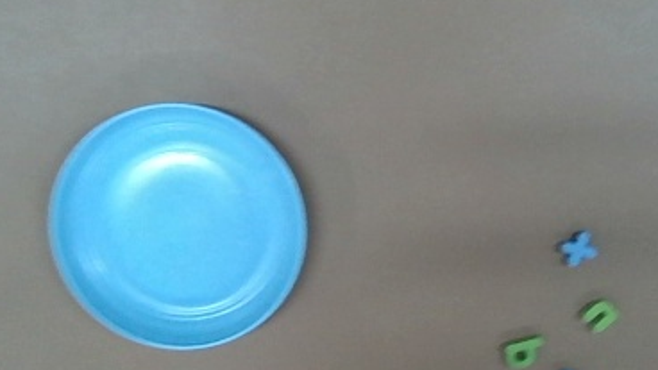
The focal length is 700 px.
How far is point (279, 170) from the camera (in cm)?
54.3
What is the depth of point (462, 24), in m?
0.550
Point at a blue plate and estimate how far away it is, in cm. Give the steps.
Pixel: (177, 215)
Opposite edges: (49, 226), (304, 226)
Size in pixels = 304 - 49 = 255 px
Real size ≈ 20.1 cm
Depth = focal length · real size / size in pixels = 700 · 20.1 / 255 = 55.2 cm
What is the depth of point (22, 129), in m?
0.551
